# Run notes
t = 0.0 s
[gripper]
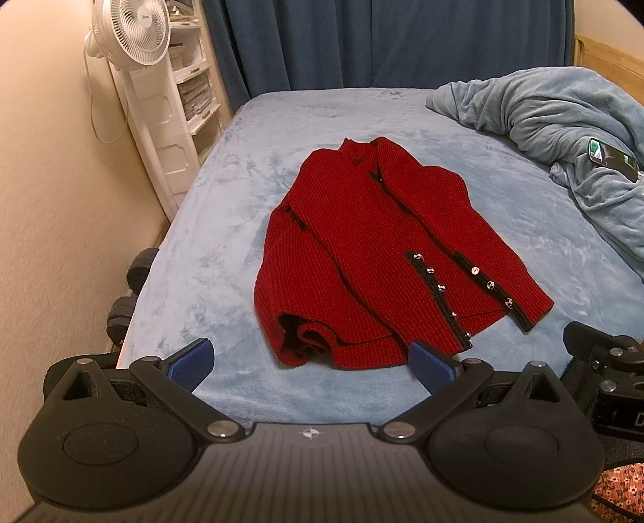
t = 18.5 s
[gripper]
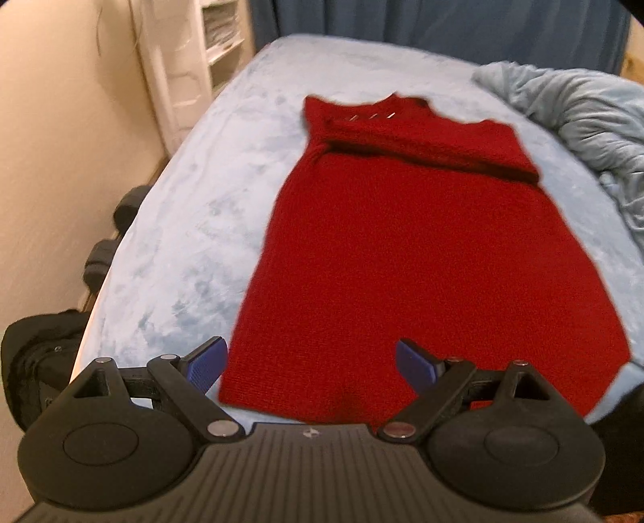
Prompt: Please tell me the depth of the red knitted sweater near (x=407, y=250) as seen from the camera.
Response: 30.9 cm from the camera.

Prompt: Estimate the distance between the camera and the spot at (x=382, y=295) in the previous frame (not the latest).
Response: Roughly 40.9 cm.

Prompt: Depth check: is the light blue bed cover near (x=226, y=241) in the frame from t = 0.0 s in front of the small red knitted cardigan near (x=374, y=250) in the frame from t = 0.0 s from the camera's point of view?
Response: No

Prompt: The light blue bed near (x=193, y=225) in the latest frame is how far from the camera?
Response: It's roughly 34.0 cm from the lens.

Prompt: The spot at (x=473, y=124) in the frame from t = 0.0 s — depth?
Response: 91.6 cm, roughly.

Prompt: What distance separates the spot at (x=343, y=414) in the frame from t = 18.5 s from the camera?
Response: The depth is 20.5 cm.

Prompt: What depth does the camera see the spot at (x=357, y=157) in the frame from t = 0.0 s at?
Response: Depth: 69.4 cm.

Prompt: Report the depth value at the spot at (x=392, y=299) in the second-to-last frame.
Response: It's roughly 40.1 cm from the lens.

